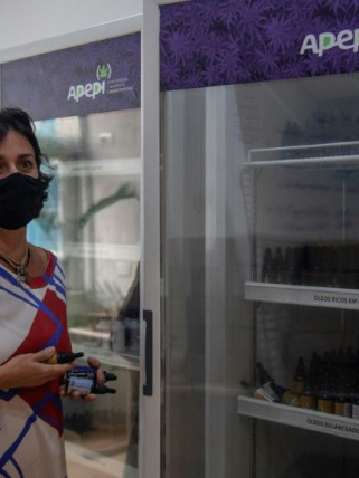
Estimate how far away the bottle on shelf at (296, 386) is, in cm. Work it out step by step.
Edges: (303, 358), (290, 405)
True size: about 14.1 cm
Apparent size = sqrt((303 - 290)^2 + (405 - 358)^2) = 49 px
Focal length: about 760 px
Distance = focal length * true size / apparent size = 760 * 14.1 / 49 = 218.7 cm
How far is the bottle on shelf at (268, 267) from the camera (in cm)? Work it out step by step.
Edges: (268, 247), (267, 282)
True size: about 10.2 cm
Apparent size = sqrt((268 - 267)^2 + (282 - 247)^2) = 35 px
Distance = focal length * true size / apparent size = 760 * 10.2 / 35 = 221.5 cm
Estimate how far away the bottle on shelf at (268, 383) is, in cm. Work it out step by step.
Edges: (255, 364), (284, 394)
True size: about 12.1 cm
Apparent size = sqrt((284 - 255)^2 + (394 - 364)^2) = 42 px
Distance = focal length * true size / apparent size = 760 * 12.1 / 42 = 219.0 cm
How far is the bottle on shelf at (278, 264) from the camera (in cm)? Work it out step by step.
Edges: (280, 247), (277, 282)
True size: about 10.4 cm
Apparent size = sqrt((280 - 277)^2 + (282 - 247)^2) = 35 px
Distance = focal length * true size / apparent size = 760 * 10.4 / 35 = 225.8 cm
